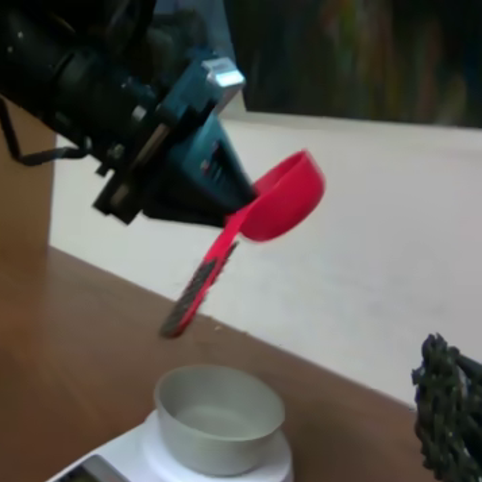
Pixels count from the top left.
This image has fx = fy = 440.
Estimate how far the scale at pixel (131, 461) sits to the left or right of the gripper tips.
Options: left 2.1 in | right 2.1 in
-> left 2.1 in
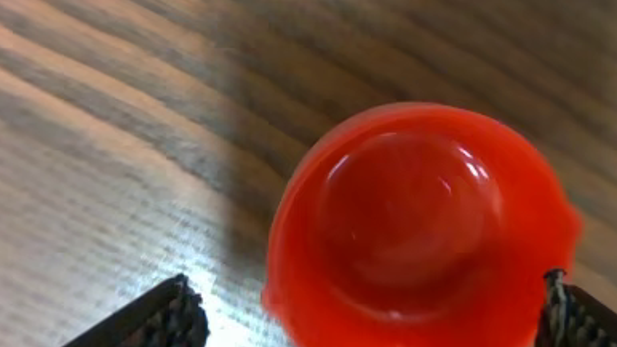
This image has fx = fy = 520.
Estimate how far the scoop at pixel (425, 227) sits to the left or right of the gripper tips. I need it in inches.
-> right 0.5 in
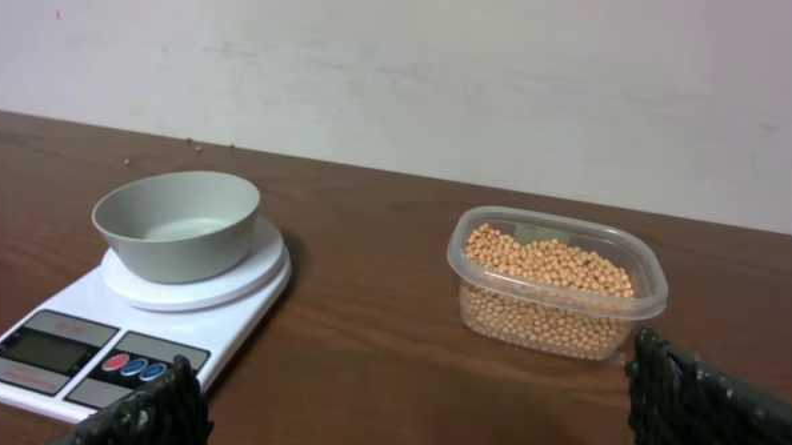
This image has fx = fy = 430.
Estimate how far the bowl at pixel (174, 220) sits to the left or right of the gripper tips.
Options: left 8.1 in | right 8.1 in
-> left 8.1 in
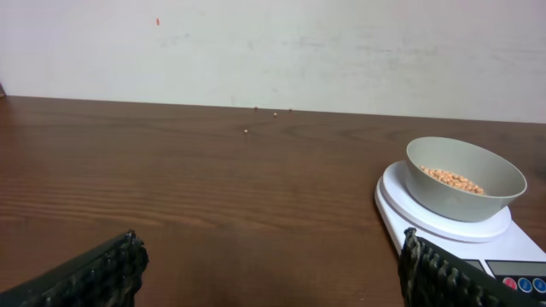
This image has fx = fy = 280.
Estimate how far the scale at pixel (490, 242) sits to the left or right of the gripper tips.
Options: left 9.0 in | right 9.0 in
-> right 9.0 in
